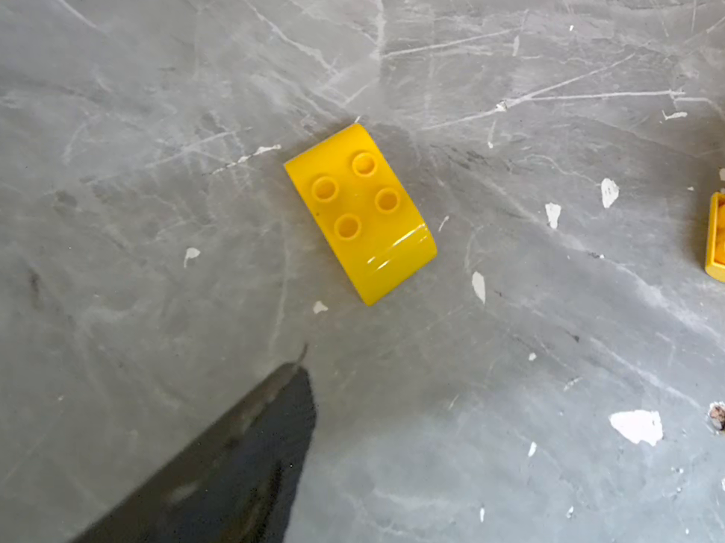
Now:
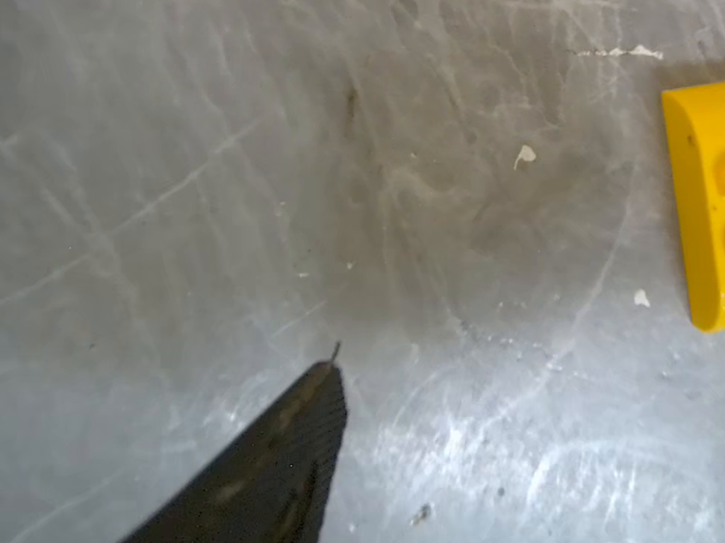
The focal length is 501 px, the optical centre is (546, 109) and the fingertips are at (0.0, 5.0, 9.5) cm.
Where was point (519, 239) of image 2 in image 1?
[203, 312]
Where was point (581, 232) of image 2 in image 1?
[254, 285]
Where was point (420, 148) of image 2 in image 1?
[101, 288]
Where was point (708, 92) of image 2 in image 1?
[308, 150]
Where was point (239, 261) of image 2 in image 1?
out of view
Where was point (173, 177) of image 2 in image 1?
out of view
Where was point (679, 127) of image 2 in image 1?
[291, 180]
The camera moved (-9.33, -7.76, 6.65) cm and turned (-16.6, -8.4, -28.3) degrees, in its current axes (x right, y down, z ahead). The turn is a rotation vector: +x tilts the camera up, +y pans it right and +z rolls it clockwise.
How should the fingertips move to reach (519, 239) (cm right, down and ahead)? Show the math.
Match in image 1: (203, 312)
Lens distortion: small
Without the rotation = (203, 312) rotated by (16.6, 8.4, 28.3) degrees = (292, 6)
Parallax in y = 6 - 239 = -233 px
Pixels from centre = 6 - 109 = -103 px
Depth = (focal length * move down - pixels from centre * move ahead) / parallax = (501 * (-7.76) - (-103) * 6.65) / (-233) = (-3887.76 - (-684.95)) / (-233) = -3202.81 / (-233) = 13.7 cm
Right of the camera ~ -0.7 cm
Down from the camera ~ 3.3 cm
From the fingertips = (right, down, depth) - fingertips = (-0.7, 3.3, 13.7) - (0.0, 5.0, 9.5) = (-0.7, -1.7, 4.2) cm
Between the fingers? no
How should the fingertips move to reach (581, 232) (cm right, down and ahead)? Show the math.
Match in image 1: (254, 285)
Lens distortion: small
Without the rotation = (254, 285) rotated by (16.6, 8.4, 28.3) degrees = (338, 6)
Parallax in x = 338 - 581 = -243 px
Pixels from centre = 338 - 546 = -208 px
Depth = (focal length * move right - pixels from centre * move ahead) / parallax = (501 * (-9.33) - (-208) * 6.65) / (-243) = (-4674.33 - (-1383.2)) / (-243) = -3291.13 / (-243) = 13.5 cm
Right of the camera ~ 0.9 cm
Down from the camera ~ 3.1 cm
From the fingertips = (right, down, depth) - fingertips = (0.9, 3.1, 13.5) - (0.0, 5.0, 9.5) = (0.9, -1.9, 4.0) cm
Between the fingers? no
